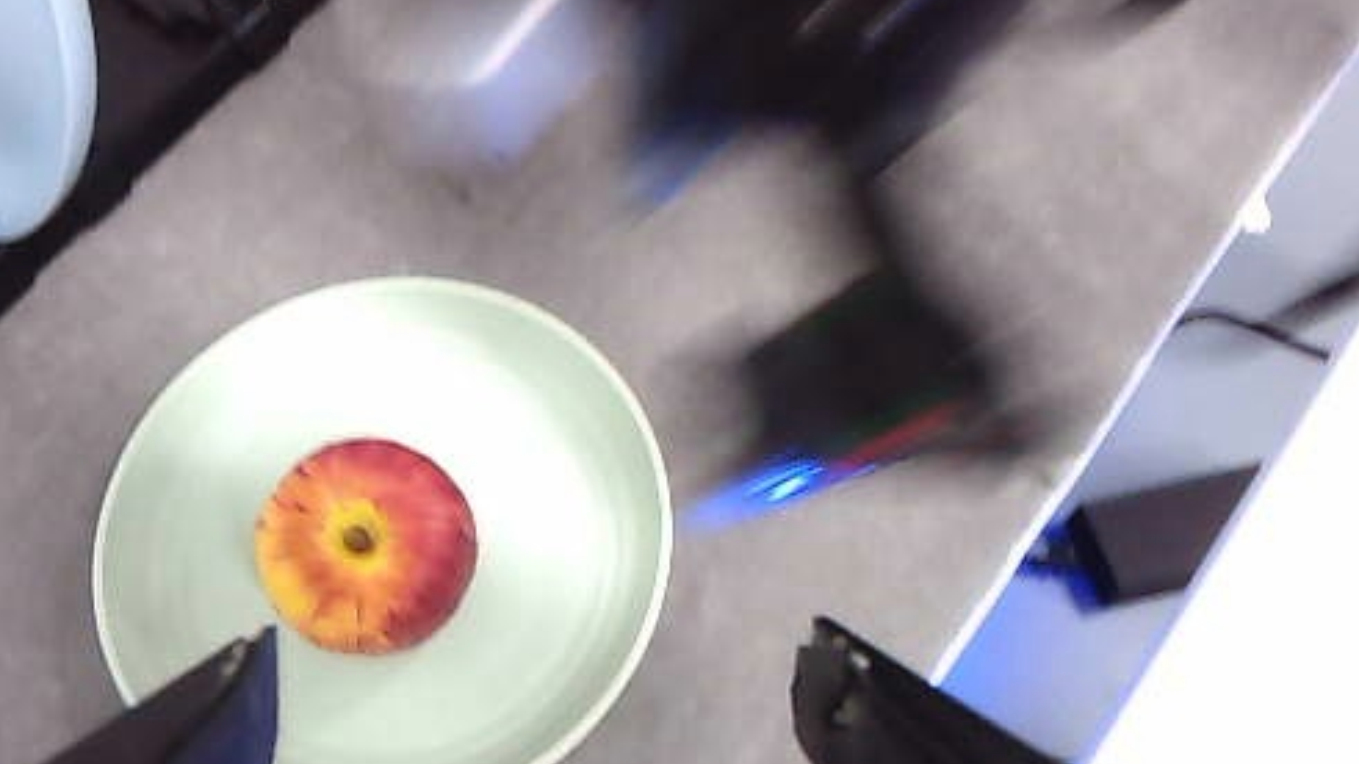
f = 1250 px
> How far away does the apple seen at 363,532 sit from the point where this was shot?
around 0.384 m
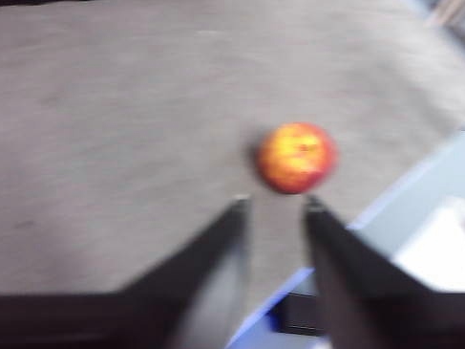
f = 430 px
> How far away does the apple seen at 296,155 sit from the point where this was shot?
around 0.415 m
